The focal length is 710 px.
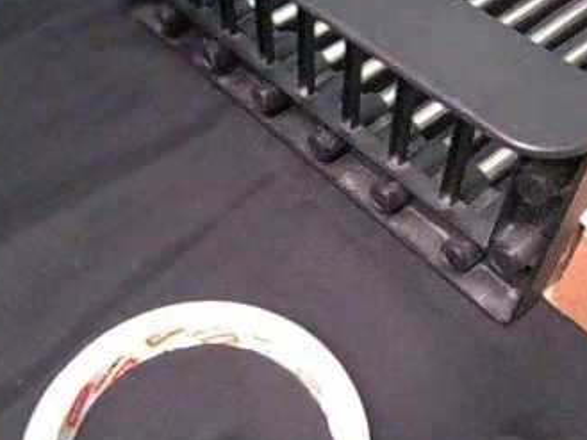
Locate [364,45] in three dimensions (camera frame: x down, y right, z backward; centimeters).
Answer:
(-4.2, 1.7, -16.9)

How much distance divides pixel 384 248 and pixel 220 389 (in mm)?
72

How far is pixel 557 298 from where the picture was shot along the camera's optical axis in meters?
0.216

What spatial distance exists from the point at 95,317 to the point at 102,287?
1.1 cm

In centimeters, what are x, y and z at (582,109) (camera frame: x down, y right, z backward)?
(-2.4, 6.2, -14.9)

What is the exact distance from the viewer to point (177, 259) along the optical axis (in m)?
0.235

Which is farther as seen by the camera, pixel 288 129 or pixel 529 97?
pixel 288 129

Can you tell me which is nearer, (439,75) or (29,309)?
(439,75)

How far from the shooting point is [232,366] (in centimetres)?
20.9

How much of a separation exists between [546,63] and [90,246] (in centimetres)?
15.7

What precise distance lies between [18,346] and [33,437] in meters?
0.036

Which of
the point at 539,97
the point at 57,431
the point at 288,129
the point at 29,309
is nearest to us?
the point at 539,97

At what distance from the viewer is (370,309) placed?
220 millimetres

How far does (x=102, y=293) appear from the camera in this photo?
0.228m

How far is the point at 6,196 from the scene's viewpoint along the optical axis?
0.839 feet

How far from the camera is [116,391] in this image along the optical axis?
0.206 metres

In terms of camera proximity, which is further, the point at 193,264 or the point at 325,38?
the point at 325,38

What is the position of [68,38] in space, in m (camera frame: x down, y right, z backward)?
(-0.079, -0.097, -0.312)

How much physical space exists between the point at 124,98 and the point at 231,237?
0.085 m

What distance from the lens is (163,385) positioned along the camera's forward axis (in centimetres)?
20.6

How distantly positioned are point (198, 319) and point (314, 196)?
0.213ft

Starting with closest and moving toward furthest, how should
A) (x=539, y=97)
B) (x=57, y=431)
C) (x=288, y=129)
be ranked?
(x=539, y=97) < (x=57, y=431) < (x=288, y=129)

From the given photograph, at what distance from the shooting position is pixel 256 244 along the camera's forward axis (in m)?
0.238
